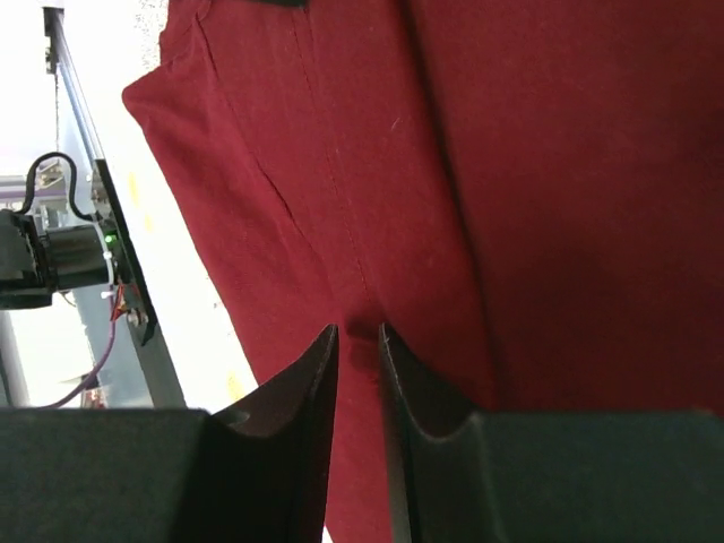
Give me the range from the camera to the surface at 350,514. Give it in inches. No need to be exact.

7 inches.

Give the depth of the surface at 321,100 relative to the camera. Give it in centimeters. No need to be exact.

15 centimeters.

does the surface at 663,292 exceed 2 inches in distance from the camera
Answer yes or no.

Yes.

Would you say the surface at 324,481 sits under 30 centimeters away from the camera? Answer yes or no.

Yes.

